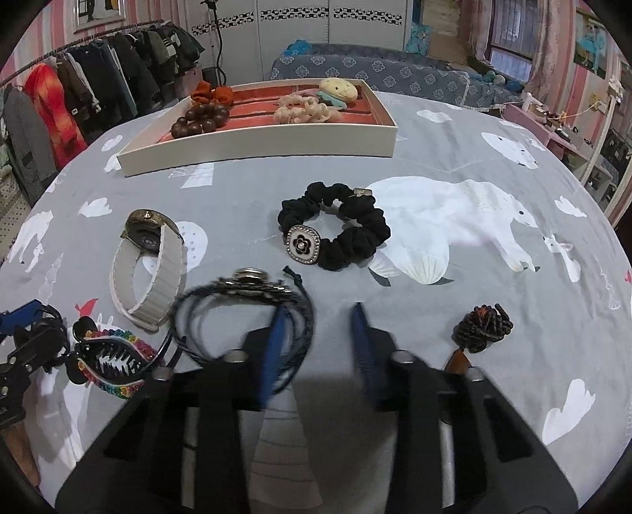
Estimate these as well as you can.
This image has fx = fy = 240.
Query: Looking at this photo, what's the depth of point (146, 220)? Measure in centimeters. A rough figure will do. Don't use digits.
Result: thirteen centimetres
Query: Work out how far point (335, 135) is from the camera's viewpoint. Measure in centimeters. A rough figure will do. Don't use digits.
Result: twenty-two centimetres
Query: Of point (421, 193) and point (469, 377), which sits deeper in the scene?
Result: point (421, 193)
Query: Is point (322, 143) or point (467, 110) the nearer one?
Result: point (322, 143)
Query: Tell me how far into the scene point (303, 242) sits, measured from the camera. Measure in centimeters. A rough figure will do. Don't use digits.
Result: fifteen centimetres
